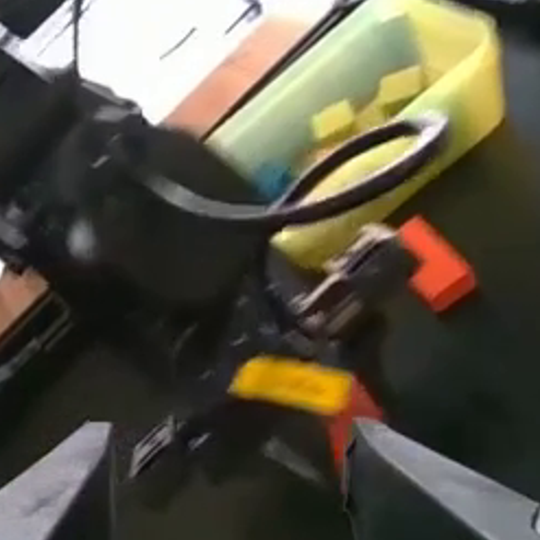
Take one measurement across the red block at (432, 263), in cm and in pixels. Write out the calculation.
Actual size ≈ 3.4 cm
Endpoints: (409, 285), (452, 245)
Size in the image = √((452 - 409)² + (285 - 245)²) = 59 px
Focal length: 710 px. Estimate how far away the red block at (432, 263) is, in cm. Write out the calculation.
Distance = focal length × actual size / size in the image = 710 × 3.4 / 59 = 40.9 cm
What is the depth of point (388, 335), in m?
0.433
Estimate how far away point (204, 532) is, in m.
0.432
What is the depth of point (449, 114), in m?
0.444
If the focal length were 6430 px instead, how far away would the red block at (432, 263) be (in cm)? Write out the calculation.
Distance = focal length × actual size / size in the image = 6430 × 3.4 / 59 = 370.5 cm
